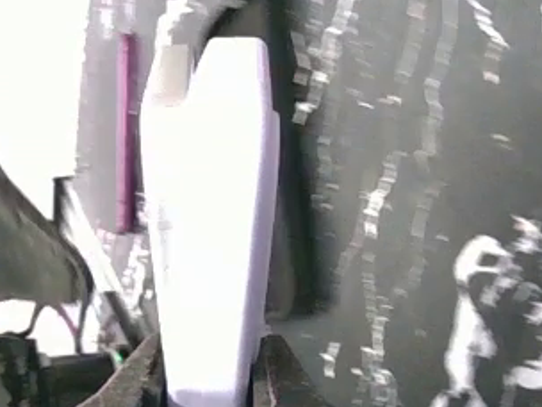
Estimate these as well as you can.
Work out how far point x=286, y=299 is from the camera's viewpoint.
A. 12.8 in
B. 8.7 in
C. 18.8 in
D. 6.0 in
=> A.
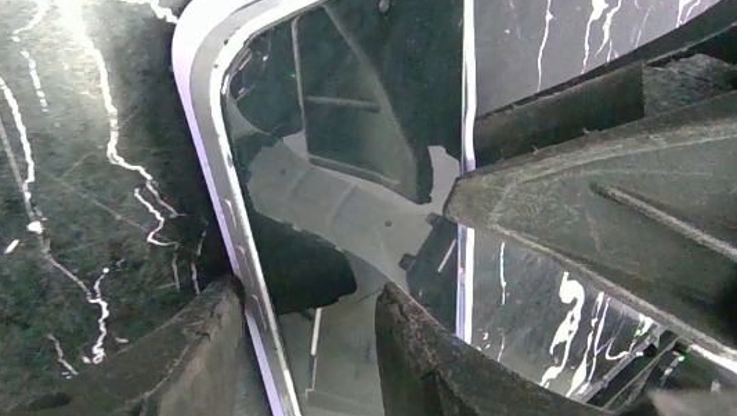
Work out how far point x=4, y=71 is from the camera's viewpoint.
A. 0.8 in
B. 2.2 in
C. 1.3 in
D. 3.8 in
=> D.
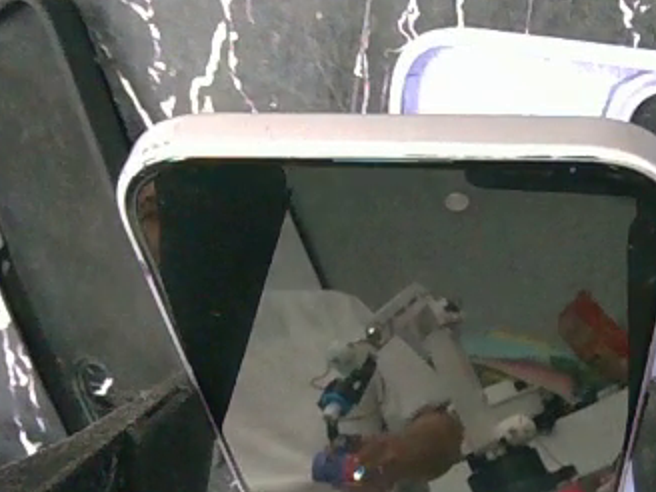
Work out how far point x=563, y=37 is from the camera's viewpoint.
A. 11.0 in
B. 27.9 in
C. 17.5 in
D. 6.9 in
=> D.
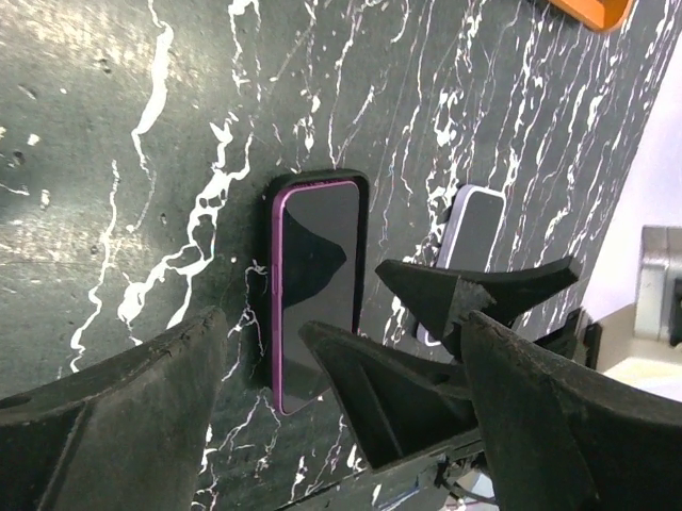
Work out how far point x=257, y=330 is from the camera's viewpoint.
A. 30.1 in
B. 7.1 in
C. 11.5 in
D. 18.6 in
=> C.
